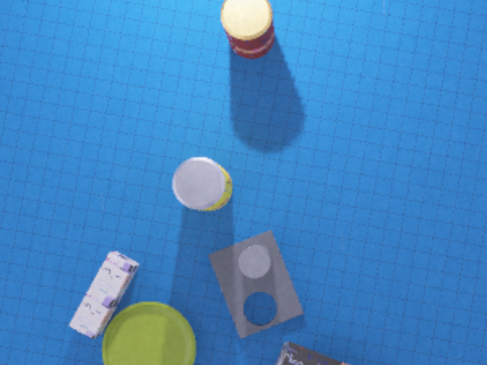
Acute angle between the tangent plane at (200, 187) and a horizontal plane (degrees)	0
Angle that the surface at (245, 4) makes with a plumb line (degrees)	90
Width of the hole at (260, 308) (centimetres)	4.7
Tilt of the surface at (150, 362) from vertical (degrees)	90
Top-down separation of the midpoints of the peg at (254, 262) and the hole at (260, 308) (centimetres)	6.8
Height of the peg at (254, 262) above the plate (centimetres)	6.0
